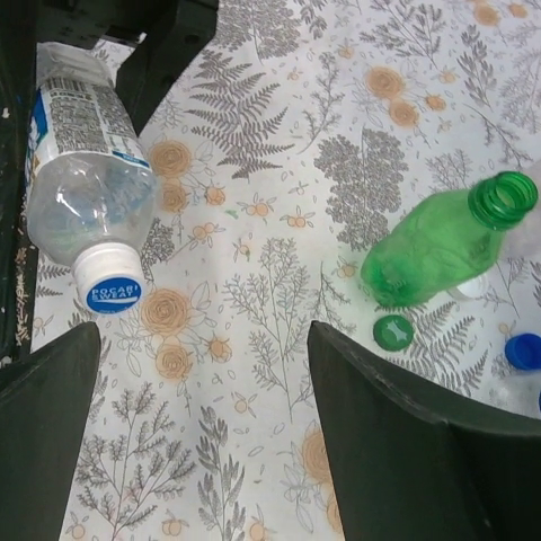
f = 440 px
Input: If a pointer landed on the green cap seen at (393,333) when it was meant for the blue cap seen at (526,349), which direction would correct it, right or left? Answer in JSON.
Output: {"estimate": "right"}
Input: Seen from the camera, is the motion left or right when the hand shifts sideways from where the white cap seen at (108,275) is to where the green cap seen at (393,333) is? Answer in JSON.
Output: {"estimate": "right"}
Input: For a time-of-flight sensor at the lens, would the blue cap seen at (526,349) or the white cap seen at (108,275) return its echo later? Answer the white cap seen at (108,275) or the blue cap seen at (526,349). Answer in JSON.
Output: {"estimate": "the blue cap"}
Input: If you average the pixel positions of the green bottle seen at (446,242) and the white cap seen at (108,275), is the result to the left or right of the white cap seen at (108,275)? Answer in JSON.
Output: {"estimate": "right"}
